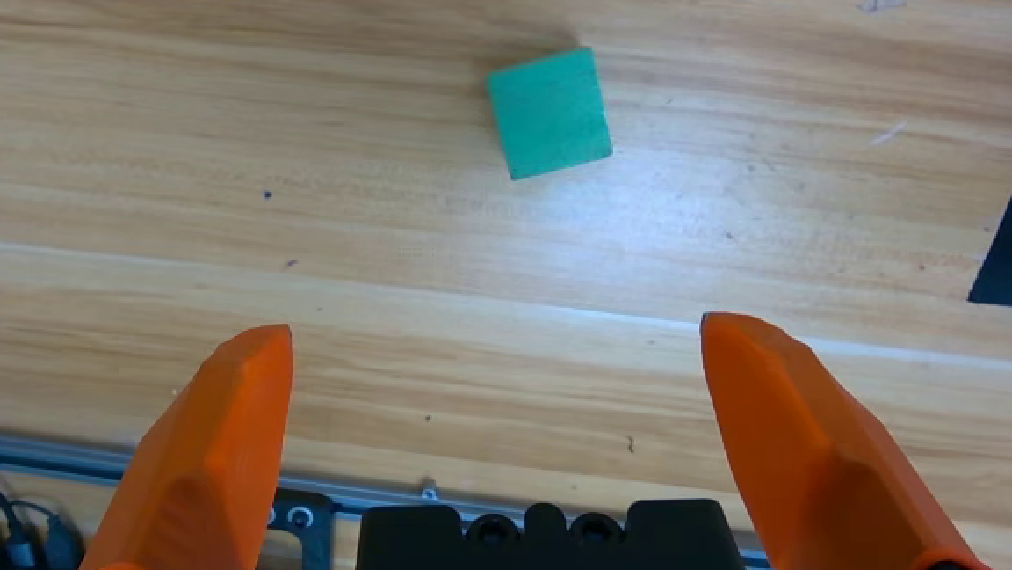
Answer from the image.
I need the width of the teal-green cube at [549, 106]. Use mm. approx. 39 mm
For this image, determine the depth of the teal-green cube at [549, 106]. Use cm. approx. 25.8 cm
